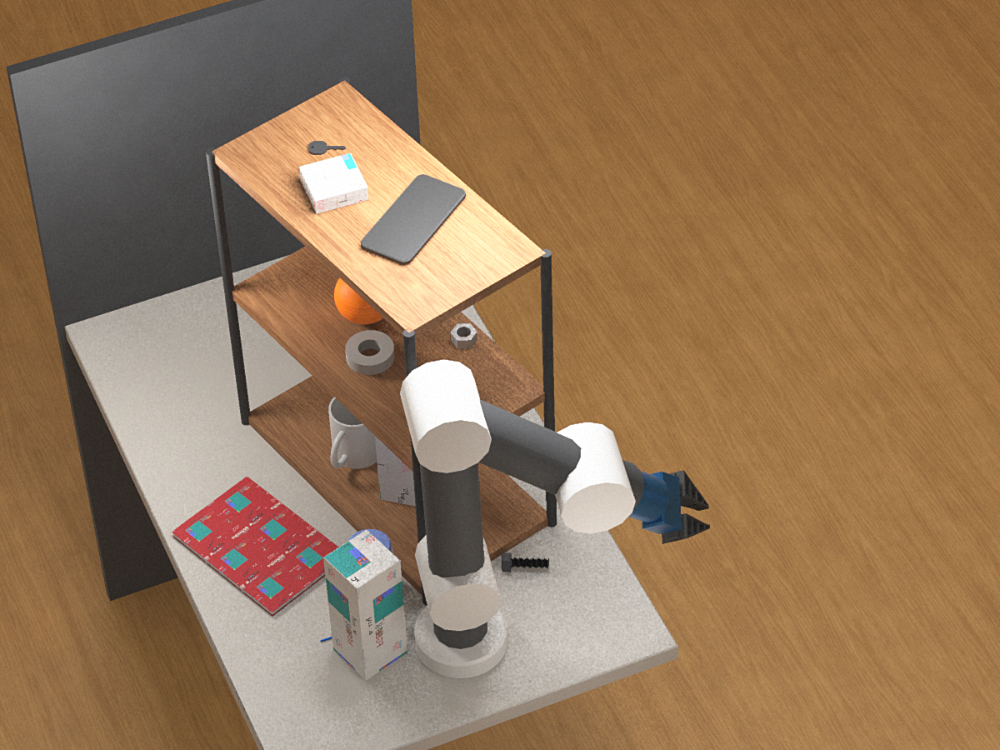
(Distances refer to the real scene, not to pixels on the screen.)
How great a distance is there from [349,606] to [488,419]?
1.282ft

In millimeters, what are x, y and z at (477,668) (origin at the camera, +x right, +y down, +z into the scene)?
(-31, 404, 4235)

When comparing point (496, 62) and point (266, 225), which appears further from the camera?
point (496, 62)

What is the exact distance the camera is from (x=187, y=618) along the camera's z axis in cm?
518.6

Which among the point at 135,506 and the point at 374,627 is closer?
the point at 374,627

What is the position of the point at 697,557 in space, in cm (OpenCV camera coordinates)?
(33.6, 31.1, 524.6)

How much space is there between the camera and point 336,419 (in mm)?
4495

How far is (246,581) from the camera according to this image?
14.319 ft

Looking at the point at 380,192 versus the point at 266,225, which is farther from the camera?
the point at 266,225

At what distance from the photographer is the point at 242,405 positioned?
14.922 ft

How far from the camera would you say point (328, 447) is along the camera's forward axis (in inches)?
178.13

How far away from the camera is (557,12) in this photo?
20.430 feet

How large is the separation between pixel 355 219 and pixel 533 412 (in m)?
0.610

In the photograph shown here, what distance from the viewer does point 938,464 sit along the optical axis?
17.634ft

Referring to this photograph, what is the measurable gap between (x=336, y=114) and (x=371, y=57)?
0.398 metres

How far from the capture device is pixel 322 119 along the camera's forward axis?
4.224m

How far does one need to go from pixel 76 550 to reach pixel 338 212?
1.402 meters

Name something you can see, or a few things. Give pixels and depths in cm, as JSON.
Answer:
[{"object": "nut", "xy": [463, 331], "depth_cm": 429.9}, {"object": "box", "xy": [366, 604], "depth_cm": 414.0}]
